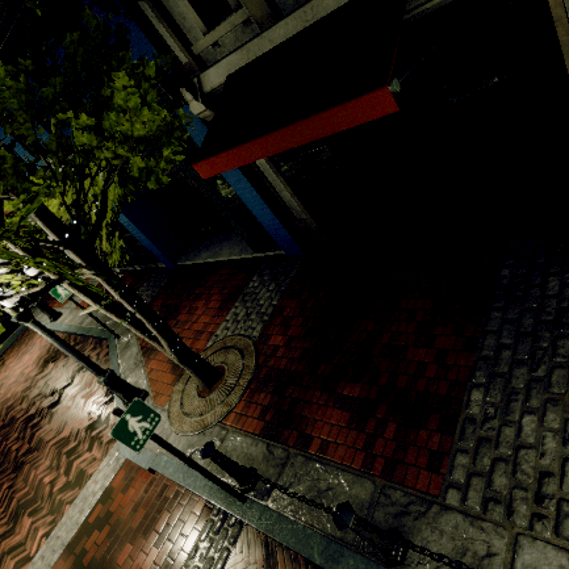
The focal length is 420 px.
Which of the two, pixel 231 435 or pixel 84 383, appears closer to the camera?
pixel 231 435

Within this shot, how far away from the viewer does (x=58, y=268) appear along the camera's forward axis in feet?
11.4

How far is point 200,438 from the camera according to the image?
650 centimetres

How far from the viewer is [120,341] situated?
1067 centimetres

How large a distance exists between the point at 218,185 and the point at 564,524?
724cm

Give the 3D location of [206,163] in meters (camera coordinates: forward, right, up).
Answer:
(5.27, -0.98, 1.56)

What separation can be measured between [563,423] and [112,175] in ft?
16.8

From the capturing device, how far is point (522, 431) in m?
3.91

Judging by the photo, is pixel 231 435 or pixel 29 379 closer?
pixel 231 435

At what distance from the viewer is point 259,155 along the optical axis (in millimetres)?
4689

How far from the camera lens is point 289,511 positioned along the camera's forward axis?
190 inches

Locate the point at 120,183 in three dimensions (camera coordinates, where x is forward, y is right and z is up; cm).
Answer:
(1090, -424, 268)

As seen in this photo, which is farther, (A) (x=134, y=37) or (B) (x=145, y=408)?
(A) (x=134, y=37)

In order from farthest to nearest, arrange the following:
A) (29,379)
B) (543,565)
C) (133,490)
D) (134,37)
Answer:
(29,379)
(133,490)
(134,37)
(543,565)

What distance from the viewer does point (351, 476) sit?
4.65 m

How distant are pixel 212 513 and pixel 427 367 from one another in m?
3.24

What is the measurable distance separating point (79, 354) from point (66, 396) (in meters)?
3.90

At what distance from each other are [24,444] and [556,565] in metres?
10.5

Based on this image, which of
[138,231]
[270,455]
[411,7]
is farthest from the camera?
[138,231]

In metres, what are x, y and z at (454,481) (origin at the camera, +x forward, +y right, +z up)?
(4.00, 1.57, -1.78)

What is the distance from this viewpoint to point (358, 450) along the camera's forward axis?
4835 mm

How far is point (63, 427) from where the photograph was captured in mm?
9585

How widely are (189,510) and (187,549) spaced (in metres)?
0.47
